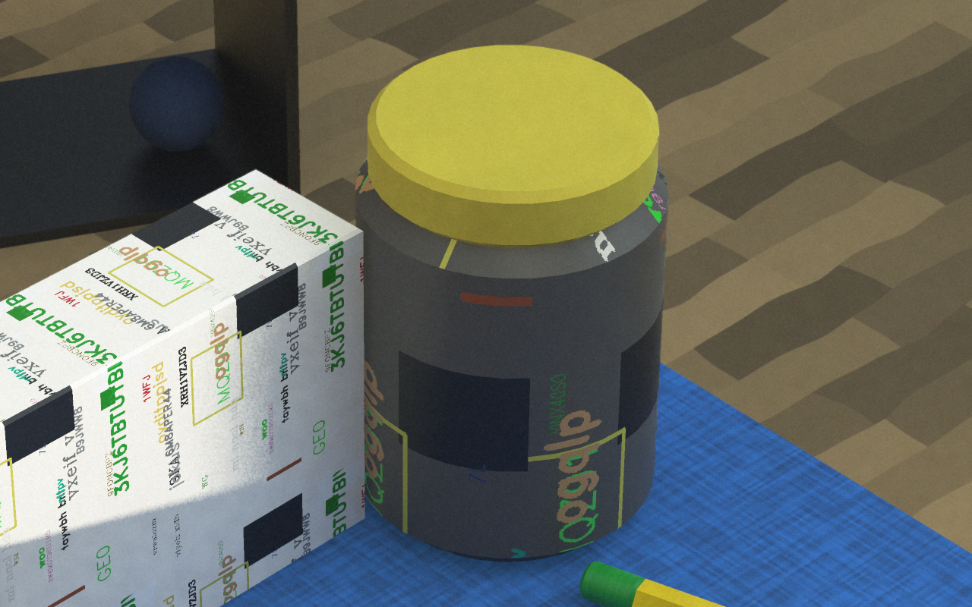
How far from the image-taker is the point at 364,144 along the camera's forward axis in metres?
2.603

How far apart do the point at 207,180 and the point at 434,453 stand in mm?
1713

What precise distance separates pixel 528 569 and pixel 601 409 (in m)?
0.048

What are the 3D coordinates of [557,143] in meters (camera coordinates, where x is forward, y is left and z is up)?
(0.821, -0.016, 0.036)

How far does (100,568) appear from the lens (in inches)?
31.98

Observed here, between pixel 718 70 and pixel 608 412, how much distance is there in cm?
186.3

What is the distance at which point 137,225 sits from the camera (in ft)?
8.250

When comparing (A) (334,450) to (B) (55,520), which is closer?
(B) (55,520)

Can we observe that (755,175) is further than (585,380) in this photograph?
Yes

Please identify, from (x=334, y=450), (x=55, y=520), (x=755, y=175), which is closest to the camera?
(x=55, y=520)

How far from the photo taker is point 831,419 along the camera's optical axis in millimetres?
2344

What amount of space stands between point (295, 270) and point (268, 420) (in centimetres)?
3.8

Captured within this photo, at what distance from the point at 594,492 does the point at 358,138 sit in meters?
1.765

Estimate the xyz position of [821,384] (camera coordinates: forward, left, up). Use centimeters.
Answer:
(237.5, -21.7, -5.2)

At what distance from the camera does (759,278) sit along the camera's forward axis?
247.2 cm

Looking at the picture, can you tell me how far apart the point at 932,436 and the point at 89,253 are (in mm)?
587

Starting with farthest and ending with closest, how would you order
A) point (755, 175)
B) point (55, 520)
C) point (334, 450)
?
point (755, 175), point (334, 450), point (55, 520)

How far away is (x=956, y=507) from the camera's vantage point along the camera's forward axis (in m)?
2.271

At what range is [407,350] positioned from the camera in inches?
32.86

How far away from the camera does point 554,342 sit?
0.824 meters

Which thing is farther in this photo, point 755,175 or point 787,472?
point 755,175

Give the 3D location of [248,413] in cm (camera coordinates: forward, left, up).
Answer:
(82.8, 5.4, -2.5)

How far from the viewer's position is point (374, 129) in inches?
32.53
